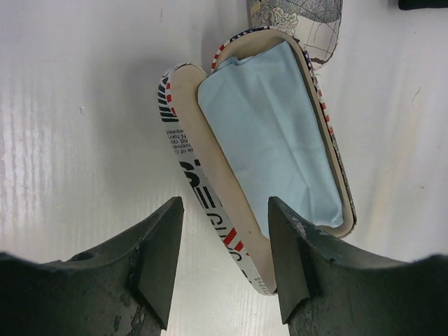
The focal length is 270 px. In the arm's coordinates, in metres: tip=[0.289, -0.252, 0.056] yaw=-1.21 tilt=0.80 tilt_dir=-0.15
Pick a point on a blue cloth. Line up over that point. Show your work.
Blue cloth: pixel (255, 105)
Going straight down, the gripper lands at: (224, 202)
Error right in the picture ≈ 0.032 m
Error up in the picture ≈ 0.052 m
Picture right, in the arm's axes = (cos(yaw), sin(yaw)) = (cos(-1.21), sin(-1.21)) = (0.353, -0.936)
Picture up, in the arm's axes = (-sin(yaw), cos(yaw)) = (0.936, 0.353)
Move = error right × picture right + error up × picture up = 0.032 × (0.353, -0.936) + 0.052 × (0.936, 0.353) = (0.060, -0.012) m
Target = tip + move = (0.289, -0.252) + (0.060, -0.012) = (0.349, -0.264) m
Length of the move = √(0.060² + (-0.012)²) = 0.061 m
Lined up before the move (within 0.02 m)? 0.061 ≥ 0.02, so no
